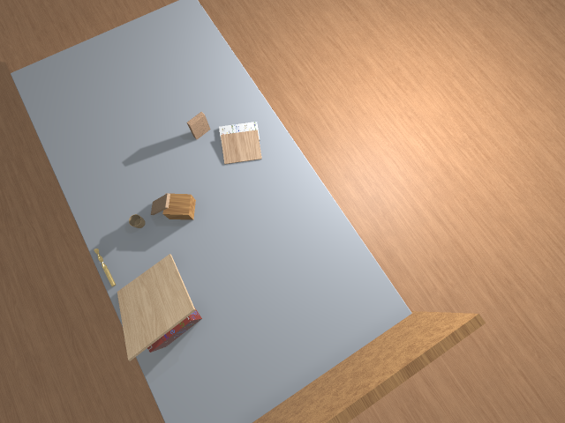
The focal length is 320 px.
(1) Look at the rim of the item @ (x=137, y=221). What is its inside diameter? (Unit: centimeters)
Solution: ~3.5 cm
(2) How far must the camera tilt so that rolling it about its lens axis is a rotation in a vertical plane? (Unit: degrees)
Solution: ~74°
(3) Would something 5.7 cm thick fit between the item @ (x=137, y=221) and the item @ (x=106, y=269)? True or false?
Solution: True
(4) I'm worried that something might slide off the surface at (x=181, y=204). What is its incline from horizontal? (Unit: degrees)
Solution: ~0°
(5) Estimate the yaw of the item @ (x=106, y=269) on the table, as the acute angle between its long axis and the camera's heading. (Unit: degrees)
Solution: ~35°
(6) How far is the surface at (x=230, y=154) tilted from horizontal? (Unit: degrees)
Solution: ~8°
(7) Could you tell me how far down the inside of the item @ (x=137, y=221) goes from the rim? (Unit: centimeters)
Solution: ~3.3 cm
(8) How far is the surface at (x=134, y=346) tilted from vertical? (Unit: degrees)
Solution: ~52°
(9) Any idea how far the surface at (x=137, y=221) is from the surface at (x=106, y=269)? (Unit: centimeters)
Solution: ~15.9 cm
